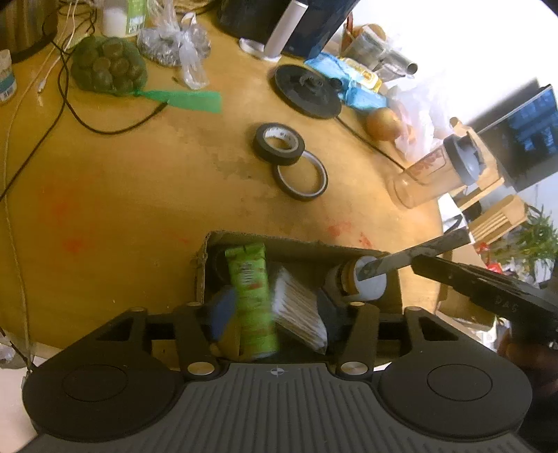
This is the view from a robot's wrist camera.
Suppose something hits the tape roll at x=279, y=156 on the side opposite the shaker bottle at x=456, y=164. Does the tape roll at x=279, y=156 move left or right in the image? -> right
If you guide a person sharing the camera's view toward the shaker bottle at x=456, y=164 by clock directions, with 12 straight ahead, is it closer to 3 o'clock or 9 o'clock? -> 3 o'clock
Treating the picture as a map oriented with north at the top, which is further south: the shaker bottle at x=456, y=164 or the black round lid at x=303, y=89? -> the shaker bottle
